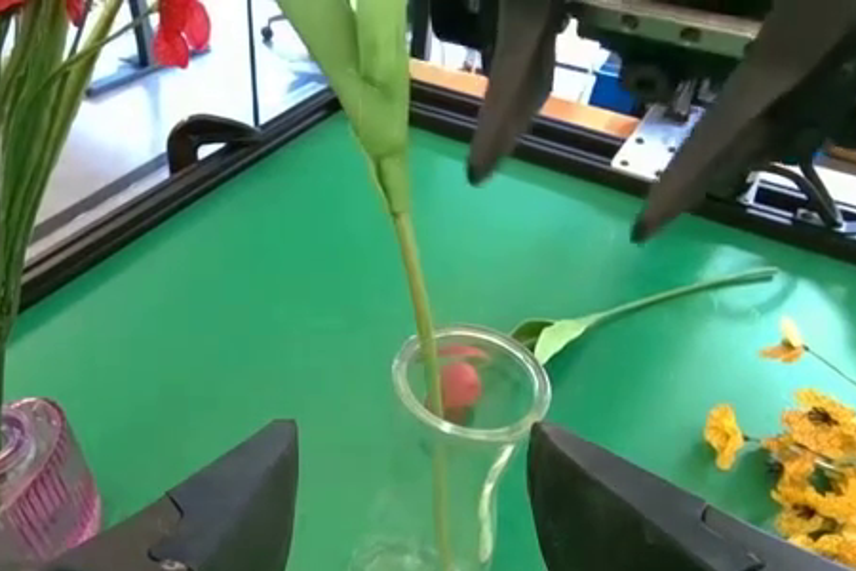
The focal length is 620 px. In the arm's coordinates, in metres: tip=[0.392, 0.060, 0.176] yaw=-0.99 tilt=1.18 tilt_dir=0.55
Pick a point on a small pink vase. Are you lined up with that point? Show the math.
Small pink vase: at (8, 505)
Where the gripper would land, going straight down: below the image
Offset right in the image ≈ -0.133 m
Offset up in the image ≈ 0.066 m
Image right, in the arm's axes = (cos(yaw), sin(yaw)) = (cos(-0.99), sin(-0.99)) = (0.549, -0.836)
Image up, in the arm's axes = (-sin(yaw), cos(yaw)) = (0.836, 0.549)
Move = offset right × image right + offset up × image up = -0.133 × (0.549, -0.836) + 0.066 × (0.836, 0.549) = (-0.018, 0.147) m
Goal = tip + move = (0.392, 0.060) + (-0.018, 0.147) = (0.374, 0.207) m
Distance to move = √((-0.018)² + 0.147²) = 0.148 m
Lined up (within 0.02 m)? 0.148 ≥ 0.02, so no
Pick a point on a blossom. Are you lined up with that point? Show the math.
Blossom: at (181, 37)
Where the gripper would land, going straight down: below the image
Offset right in the image ≈ -0.069 m
Offset up in the image ≈ 0.163 m
Image right, in the arm's axes = (cos(yaw), sin(yaw)) = (cos(-0.99), sin(-0.99)) = (0.549, -0.836)
Image up, in the arm's axes = (-sin(yaw), cos(yaw)) = (0.836, 0.549)
Move = offset right × image right + offset up × image up = -0.069 × (0.549, -0.836) + 0.163 × (0.836, 0.549) = (0.098, 0.147) m
Goal = tip + move = (0.392, 0.060) + (0.098, 0.147) = (0.490, 0.207) m
Distance to move = √(0.098² + 0.147²) = 0.177 m
Lined up (within 0.02 m)? 0.177 ≥ 0.02, so no
